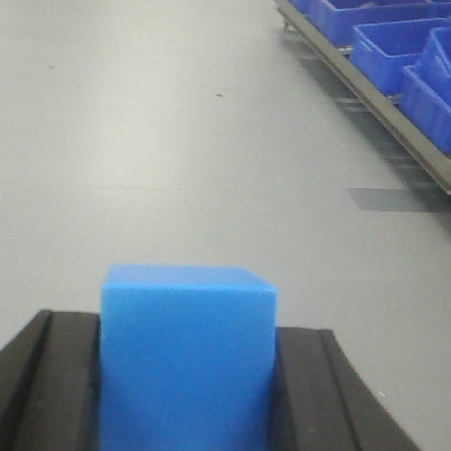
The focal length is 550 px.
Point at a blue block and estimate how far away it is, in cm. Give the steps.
Position in the image: (188, 340)
Opposite edges: (101, 362), (273, 362)
Apparent size = 273 − 101 = 172 px
True size ≈ 3.6 cm
Distance from the camera = focal length × true size ÷ apparent size = 550 × 3.6 ÷ 172 = 11.5 cm
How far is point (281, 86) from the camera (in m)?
2.58
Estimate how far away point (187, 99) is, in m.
2.34
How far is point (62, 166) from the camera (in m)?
1.83
